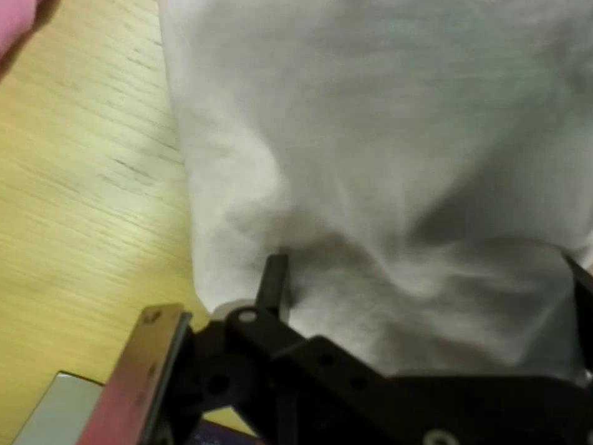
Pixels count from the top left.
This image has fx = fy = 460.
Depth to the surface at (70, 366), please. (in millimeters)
265 millimeters
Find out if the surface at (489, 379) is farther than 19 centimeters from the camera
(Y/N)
N
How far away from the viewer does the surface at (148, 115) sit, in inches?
8 inches
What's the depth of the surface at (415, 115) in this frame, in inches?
6 inches
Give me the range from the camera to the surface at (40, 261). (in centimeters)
24 centimeters
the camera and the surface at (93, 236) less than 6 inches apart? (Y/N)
N
